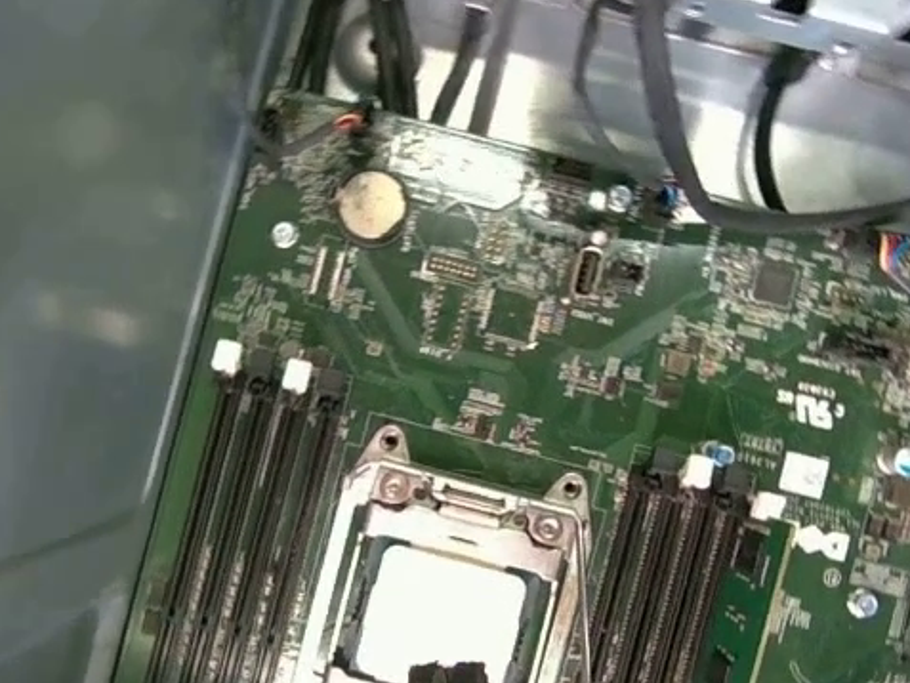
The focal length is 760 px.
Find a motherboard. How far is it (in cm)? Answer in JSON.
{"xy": [558, 336], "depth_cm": 22.7}
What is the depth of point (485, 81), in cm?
24.3
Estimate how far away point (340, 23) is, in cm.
24.6
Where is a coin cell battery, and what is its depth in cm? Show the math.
Location: (371, 208)
Edges: (346, 233), (400, 179)
Apparent span = √((400 - 346)² + (233 - 179)²) = 76 px
Actual span ≈ 2.2 cm
Distance = focal length · actual span / apparent span = 760 · 2.2 / 76 = 22.0 cm
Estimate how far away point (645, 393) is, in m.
0.226
